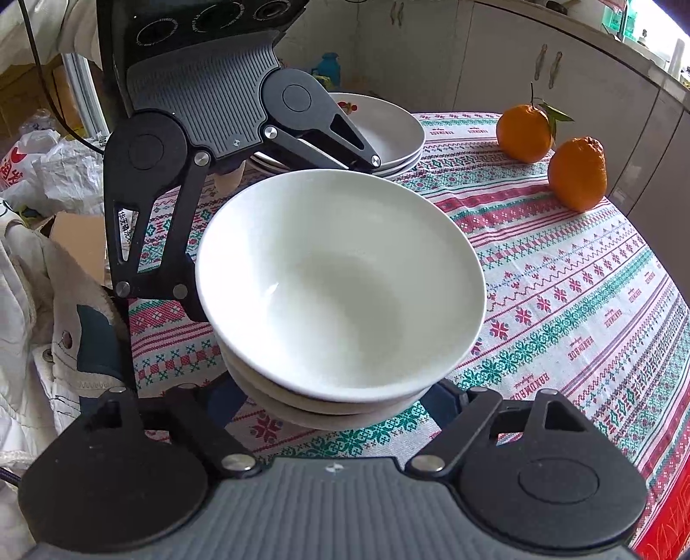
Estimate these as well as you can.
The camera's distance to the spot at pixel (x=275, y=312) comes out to 14 cm.
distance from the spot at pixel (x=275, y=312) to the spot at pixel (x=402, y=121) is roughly 28 cm
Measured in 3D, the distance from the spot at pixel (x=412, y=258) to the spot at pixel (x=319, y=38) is 186 cm.
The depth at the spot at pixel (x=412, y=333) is 13 cm.
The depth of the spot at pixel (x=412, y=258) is 14 cm.
